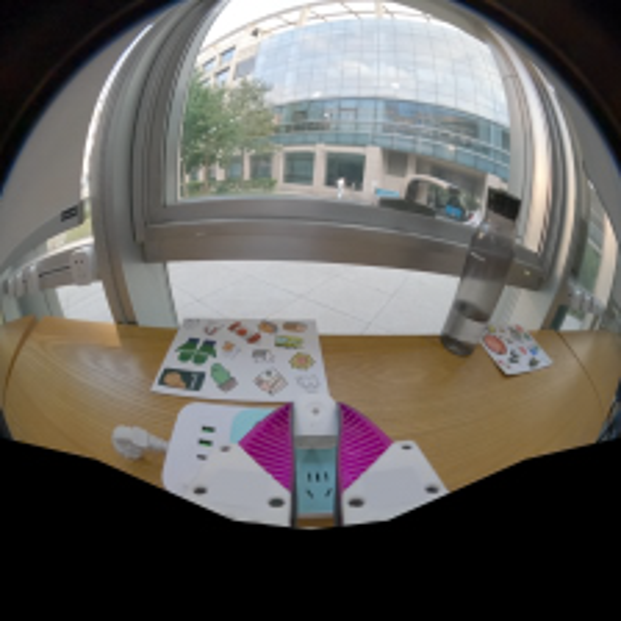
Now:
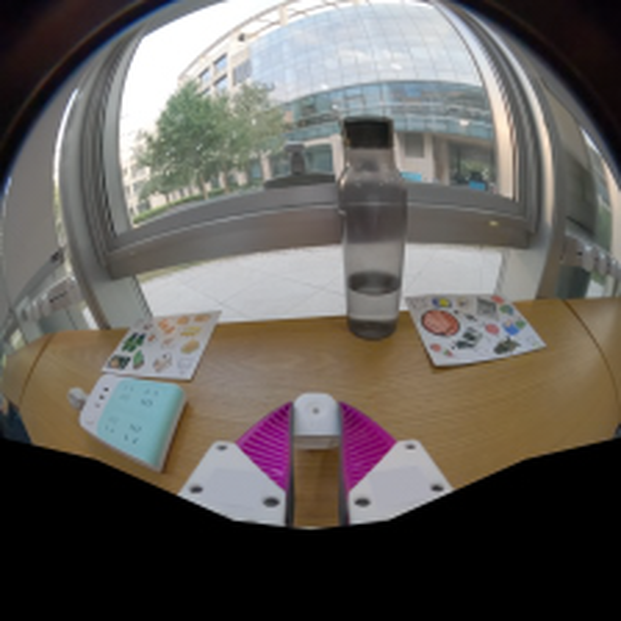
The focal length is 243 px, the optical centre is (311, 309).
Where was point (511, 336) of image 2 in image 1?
[534, 356]
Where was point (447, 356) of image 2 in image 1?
[508, 368]
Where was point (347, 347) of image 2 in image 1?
[451, 362]
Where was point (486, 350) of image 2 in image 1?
[525, 365]
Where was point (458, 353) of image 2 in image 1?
[512, 366]
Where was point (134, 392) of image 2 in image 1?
hidden
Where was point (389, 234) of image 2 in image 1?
[500, 280]
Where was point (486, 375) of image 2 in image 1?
[529, 380]
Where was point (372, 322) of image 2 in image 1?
[469, 343]
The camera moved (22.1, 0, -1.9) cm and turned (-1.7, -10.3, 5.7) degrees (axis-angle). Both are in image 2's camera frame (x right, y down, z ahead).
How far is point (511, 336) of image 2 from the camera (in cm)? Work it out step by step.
In image 1: (534, 356)
Lens distortion: too large to triangulate
Estimated depth ≈ 25.0 cm
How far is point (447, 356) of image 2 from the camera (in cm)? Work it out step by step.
In image 1: (508, 368)
Lens distortion: too large to triangulate
Estimated depth ≈ 24.7 cm
